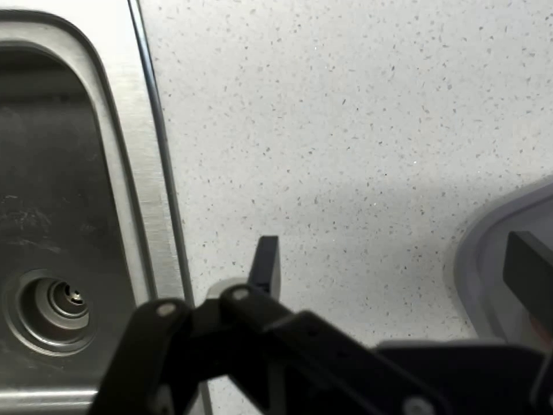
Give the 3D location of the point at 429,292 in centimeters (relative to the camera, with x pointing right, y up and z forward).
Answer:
(12.3, -6.9, 33.1)

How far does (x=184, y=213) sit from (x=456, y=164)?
210 millimetres

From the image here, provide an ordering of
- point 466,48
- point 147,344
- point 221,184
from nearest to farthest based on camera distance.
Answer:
1. point 147,344
2. point 466,48
3. point 221,184

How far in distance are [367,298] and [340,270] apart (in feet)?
0.109

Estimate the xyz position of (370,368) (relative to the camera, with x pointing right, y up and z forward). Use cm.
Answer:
(1.8, -3.1, 7.9)

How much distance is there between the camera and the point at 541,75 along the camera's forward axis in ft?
0.909

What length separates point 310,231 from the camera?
33.0 cm

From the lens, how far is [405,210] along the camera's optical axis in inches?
12.43

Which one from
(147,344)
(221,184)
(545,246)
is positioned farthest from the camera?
(221,184)

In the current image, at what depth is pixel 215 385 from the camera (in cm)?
38.0

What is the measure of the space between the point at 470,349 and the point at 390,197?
22.8 centimetres

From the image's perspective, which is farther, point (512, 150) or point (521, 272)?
point (512, 150)

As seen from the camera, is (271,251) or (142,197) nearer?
(271,251)

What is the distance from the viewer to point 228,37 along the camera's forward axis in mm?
296

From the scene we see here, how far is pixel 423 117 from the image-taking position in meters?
0.295

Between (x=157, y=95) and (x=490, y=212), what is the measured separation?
10.23 inches

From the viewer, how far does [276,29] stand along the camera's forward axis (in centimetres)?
29.1

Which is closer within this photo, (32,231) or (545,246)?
(545,246)

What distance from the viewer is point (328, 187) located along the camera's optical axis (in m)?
0.318

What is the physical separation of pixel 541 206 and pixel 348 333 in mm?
181

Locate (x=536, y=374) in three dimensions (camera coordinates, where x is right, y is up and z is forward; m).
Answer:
(0.053, -0.034, 0.083)

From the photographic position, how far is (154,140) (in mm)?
323

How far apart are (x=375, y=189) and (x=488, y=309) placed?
0.451 ft
